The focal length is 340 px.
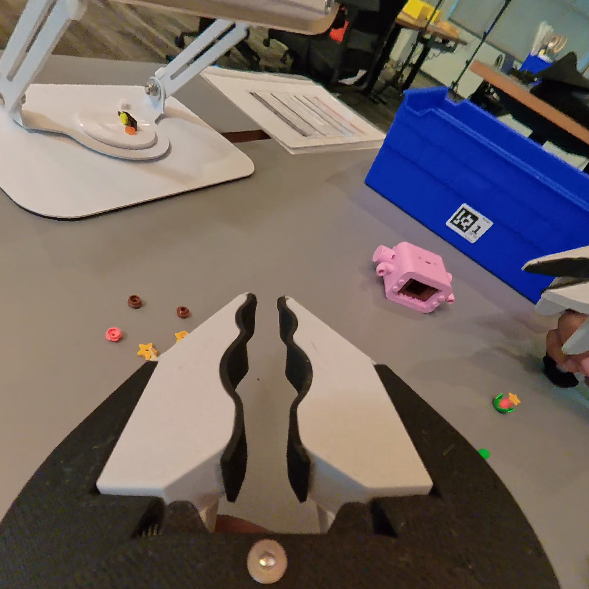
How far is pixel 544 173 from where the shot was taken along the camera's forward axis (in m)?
0.527

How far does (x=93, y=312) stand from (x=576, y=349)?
12.61 inches

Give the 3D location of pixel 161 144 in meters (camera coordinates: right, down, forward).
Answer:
(-0.122, -0.131, 0.313)

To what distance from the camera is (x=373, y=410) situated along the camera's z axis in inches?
3.13

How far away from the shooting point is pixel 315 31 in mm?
309

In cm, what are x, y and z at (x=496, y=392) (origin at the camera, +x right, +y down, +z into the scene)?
(16.2, 8.3, 27.8)

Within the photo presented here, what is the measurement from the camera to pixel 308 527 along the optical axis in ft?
0.491

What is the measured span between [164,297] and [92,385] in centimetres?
7.1

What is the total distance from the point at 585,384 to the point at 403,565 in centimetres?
40.3

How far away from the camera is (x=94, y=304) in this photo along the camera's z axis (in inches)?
7.28

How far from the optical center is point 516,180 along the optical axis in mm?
375

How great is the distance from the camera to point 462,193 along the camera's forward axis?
408 mm

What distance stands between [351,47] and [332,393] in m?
2.328

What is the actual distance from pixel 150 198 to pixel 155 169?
0.144 ft

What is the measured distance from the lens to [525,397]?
28.9 centimetres

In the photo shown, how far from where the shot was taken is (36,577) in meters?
0.044

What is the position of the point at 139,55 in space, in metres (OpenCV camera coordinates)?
(-0.991, -1.472, 2.241)

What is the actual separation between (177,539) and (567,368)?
0.345 metres
